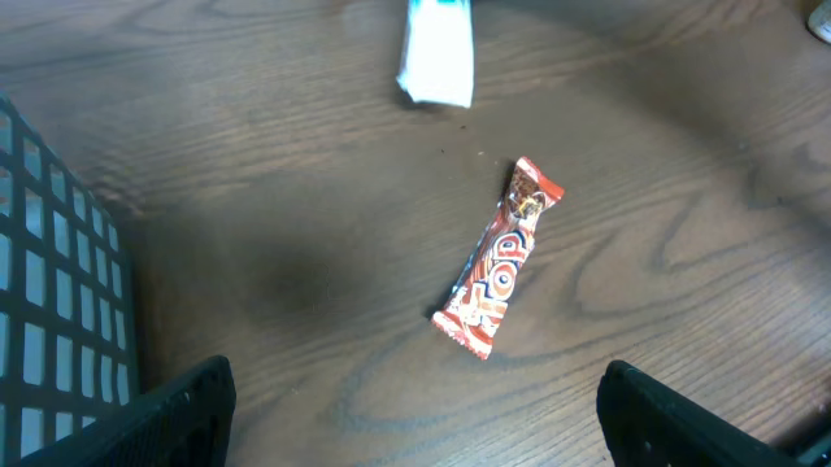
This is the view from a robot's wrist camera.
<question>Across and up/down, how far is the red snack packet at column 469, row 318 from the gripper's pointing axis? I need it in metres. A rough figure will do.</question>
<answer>It's 0.04 m right and 0.14 m down in the gripper's frame.</answer>
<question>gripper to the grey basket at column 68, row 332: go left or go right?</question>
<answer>I'm going with left.</answer>
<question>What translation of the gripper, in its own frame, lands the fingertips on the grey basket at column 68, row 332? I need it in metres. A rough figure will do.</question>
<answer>Using the gripper's own axes, the move from the fingertips to the grey basket at column 68, row 332 is 0.17 m left, 0.06 m down and 0.09 m forward.</answer>
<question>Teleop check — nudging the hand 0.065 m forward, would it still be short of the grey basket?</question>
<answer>Yes</answer>
